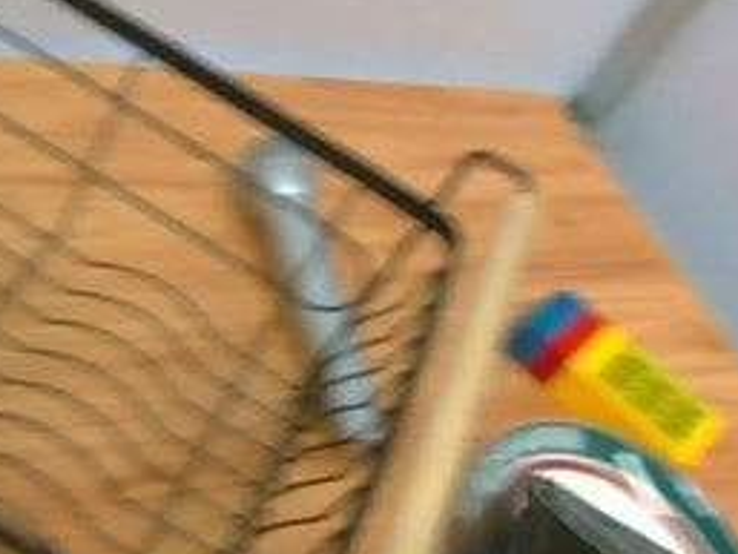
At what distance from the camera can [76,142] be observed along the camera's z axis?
2.617 ft

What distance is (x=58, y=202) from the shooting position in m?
0.75

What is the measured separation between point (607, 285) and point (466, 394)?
0.50 metres

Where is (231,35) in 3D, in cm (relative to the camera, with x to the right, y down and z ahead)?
(-10.5, -17.7, 92.4)

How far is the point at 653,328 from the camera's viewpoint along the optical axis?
96.3cm

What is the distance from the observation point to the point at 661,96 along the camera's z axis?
1.14m

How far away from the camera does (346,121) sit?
95.8 cm

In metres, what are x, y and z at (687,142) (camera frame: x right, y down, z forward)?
(0.263, -0.112, 1.120)

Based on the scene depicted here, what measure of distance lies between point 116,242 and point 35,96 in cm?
13.2

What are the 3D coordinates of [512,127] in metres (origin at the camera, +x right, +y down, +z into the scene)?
(0.112, -0.122, 1.070)

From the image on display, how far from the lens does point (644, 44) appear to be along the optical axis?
3.705 ft

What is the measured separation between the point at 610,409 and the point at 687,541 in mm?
99

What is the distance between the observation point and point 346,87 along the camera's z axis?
3.255 ft

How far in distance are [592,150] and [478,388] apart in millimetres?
638

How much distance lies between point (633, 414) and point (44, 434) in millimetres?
392

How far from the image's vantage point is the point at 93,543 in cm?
59.5

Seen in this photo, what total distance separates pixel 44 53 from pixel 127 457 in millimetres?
335

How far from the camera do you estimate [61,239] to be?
731 millimetres
